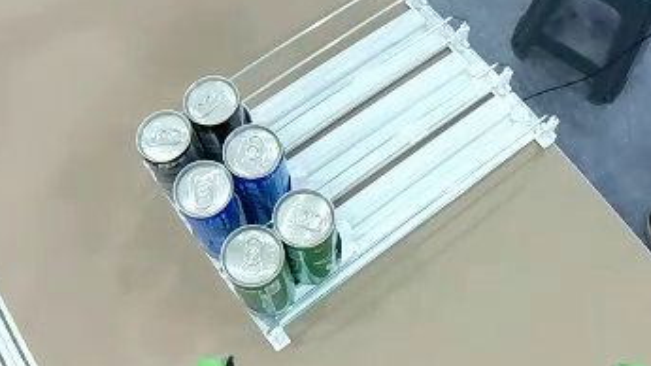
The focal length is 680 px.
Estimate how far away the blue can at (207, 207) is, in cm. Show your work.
Actual size ≈ 4.6 cm
Endpoints: (187, 221), (233, 190)
Apparent size = sqrt((233 - 187)^2 + (221 - 190)^2) = 55 px
Depth = focal length * actual size / apparent size = 680 * 4.6 / 55 = 56.9 cm
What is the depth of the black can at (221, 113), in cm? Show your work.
Actual size ≈ 4.8 cm
Endpoints: (192, 128), (240, 104)
Apparent size = sqrt((240 - 192)^2 + (128 - 104)^2) = 54 px
Depth = focal length * actual size / apparent size = 680 * 4.8 / 54 = 60.4 cm
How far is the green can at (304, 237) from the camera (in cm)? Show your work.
Actual size ≈ 4.5 cm
Endpoints: (283, 242), (337, 230)
Apparent size = sqrt((337 - 283)^2 + (242 - 230)^2) = 55 px
Depth = focal length * actual size / apparent size = 680 * 4.5 / 55 = 55.6 cm
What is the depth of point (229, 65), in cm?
75.5
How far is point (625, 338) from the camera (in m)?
0.671
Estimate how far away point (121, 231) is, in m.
0.674
